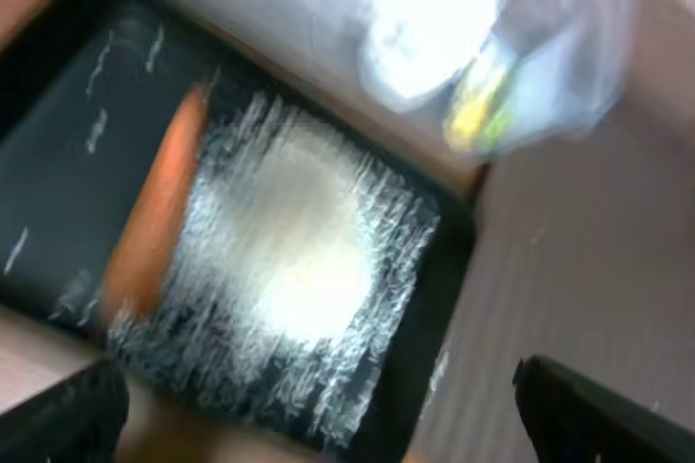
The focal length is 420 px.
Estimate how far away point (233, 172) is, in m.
0.253
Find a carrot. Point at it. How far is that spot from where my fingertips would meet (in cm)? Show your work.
Where the fingertips would meet: at (314, 380), depth ~ 9.5 cm
Carrot: at (155, 212), depth ~ 21.5 cm
Ahead = object depth - fingertip depth = 21.5 - 9.5 = 12.0 cm
Right of the fingertips ~ -8.3 cm
Down from the fingertips ~ -4.4 cm
Total distance = sqrt(ahead**2 + right**2 + down**2) = sqrt(12.0**2 + (-8.3)**2 + (-4.4)**2) = 15.2 cm
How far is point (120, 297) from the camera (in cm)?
21.4
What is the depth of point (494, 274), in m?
0.307
